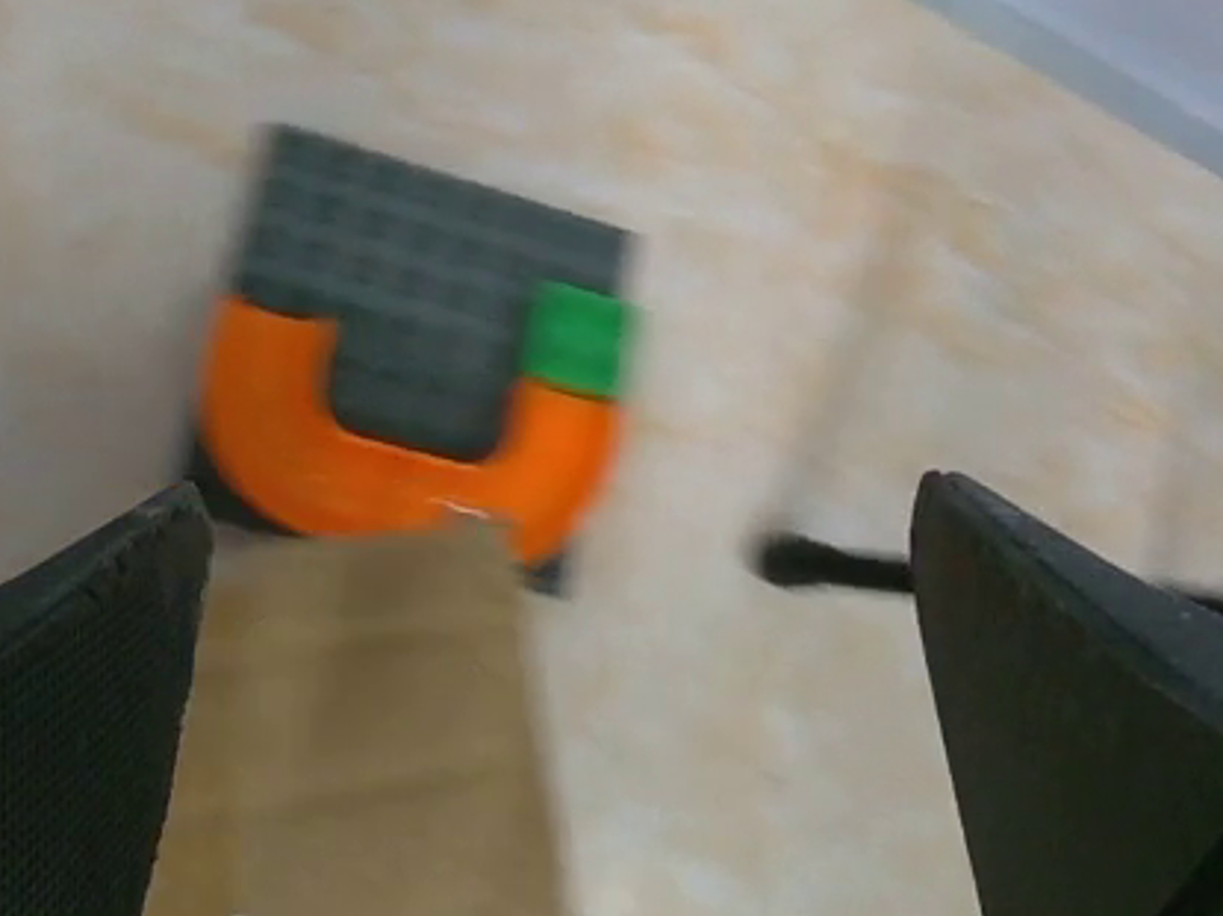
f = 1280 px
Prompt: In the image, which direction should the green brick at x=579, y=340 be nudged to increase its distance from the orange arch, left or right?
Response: right

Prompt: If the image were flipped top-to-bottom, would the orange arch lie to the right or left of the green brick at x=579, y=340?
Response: left

